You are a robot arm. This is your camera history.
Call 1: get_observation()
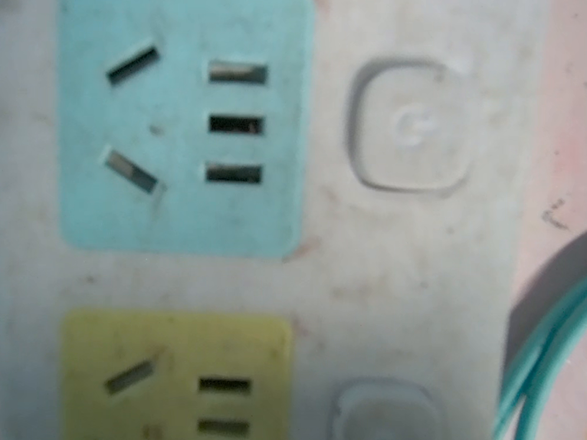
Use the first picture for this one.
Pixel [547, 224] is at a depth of 100 mm.
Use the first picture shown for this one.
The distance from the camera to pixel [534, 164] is 97 mm.
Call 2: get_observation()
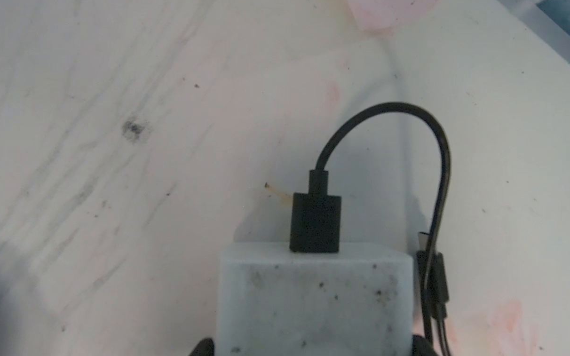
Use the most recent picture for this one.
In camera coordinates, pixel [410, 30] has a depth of 125 mm.
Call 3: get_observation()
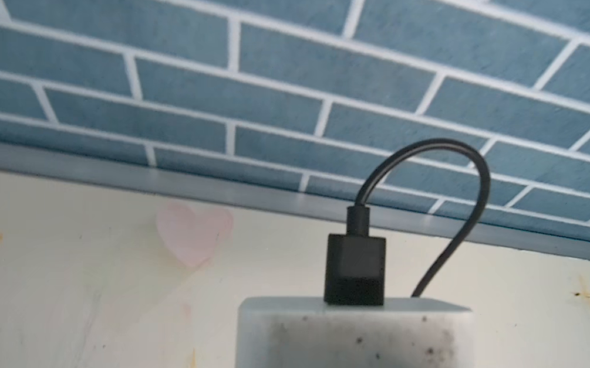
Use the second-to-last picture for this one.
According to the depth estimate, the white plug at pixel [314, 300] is 78 mm from the camera.
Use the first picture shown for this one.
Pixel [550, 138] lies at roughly 96 mm from the camera.
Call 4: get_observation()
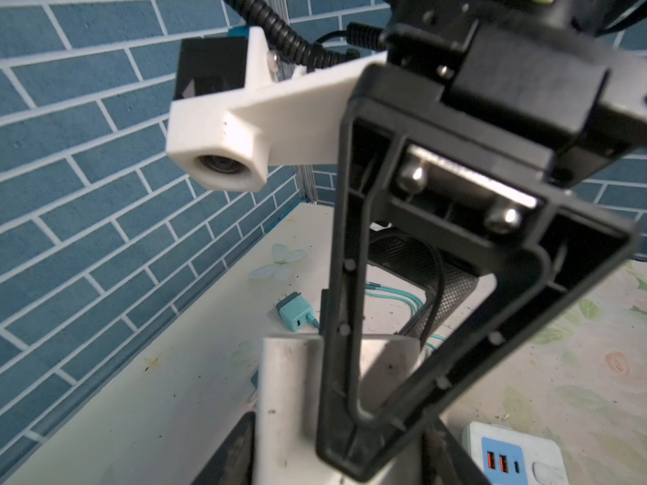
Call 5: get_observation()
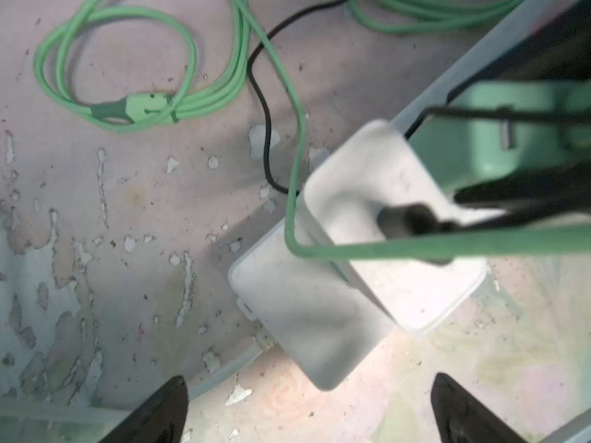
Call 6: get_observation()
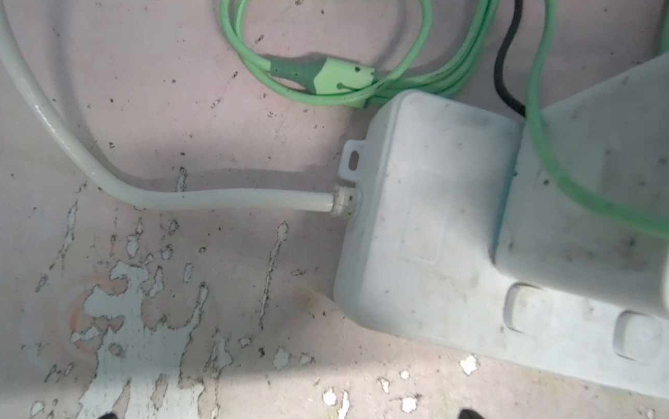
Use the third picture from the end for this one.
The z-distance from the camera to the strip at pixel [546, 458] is 225 mm.
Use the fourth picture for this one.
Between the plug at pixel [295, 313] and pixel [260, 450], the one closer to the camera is pixel [260, 450].
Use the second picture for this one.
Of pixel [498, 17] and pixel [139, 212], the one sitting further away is pixel [498, 17].
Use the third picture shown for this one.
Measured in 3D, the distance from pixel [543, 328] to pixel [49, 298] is 356 mm.
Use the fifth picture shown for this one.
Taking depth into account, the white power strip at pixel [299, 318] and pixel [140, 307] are 92 mm apart.
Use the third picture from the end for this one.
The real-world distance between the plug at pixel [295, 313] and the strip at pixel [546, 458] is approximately 316 mm.
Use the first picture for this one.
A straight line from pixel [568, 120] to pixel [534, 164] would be 11 mm long.
